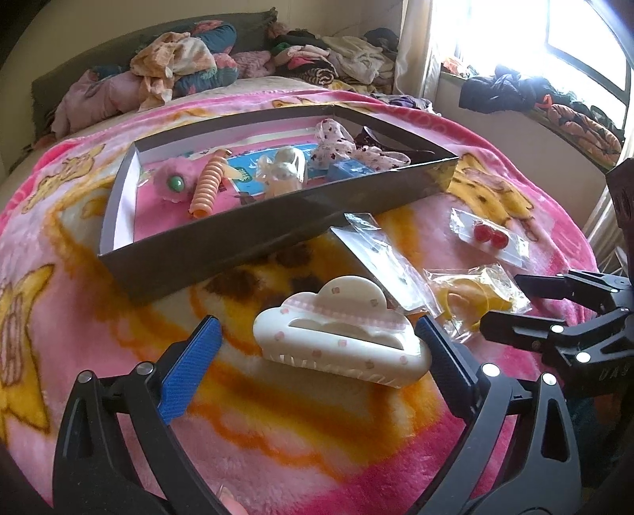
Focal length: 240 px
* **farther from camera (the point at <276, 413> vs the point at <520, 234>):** point at <520, 234>
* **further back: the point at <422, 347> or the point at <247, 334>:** point at <247, 334>
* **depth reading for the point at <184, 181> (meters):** 0.165
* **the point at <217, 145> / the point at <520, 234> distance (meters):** 0.378
